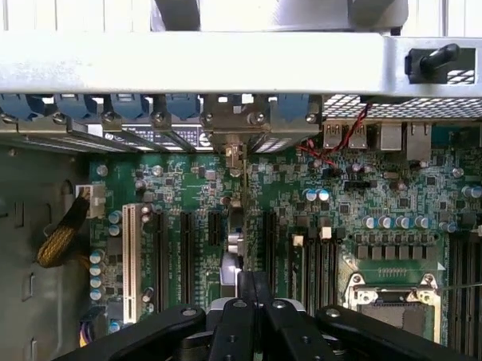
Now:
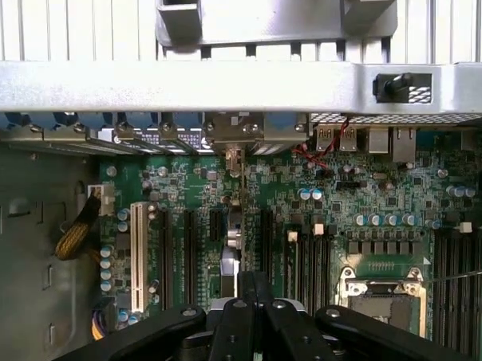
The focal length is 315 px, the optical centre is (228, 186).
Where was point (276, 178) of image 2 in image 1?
[280, 178]
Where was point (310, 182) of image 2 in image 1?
[316, 181]
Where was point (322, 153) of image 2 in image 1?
[330, 150]
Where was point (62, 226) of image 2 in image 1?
[46, 230]
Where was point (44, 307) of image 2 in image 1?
[24, 320]
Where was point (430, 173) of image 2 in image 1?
[444, 172]
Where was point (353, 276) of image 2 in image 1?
[362, 283]
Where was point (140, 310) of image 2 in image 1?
[133, 321]
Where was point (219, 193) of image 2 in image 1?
[218, 193]
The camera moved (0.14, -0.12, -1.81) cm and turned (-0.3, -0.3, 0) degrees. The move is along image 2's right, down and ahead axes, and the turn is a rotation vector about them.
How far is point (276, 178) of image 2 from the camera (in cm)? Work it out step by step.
Match in image 1: (280, 178)
Lens distortion: small
With the camera's turn undone = (280, 178) rotated by (0.3, 0.3, 0) degrees = (282, 176)
Shift in x = 282 - 276 = 6 px, too small to triangulate
Depth ~ 25.4 cm
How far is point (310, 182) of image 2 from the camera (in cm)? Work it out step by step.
Match in image 1: (316, 181)
Lens distortion: small
With the camera's turn undone = (316, 181) rotated by (0.3, 0.3, 0) degrees = (318, 179)
Shift in x = 318 - 310 = 8 px, too small to triangulate
Depth ~ 25.4 cm
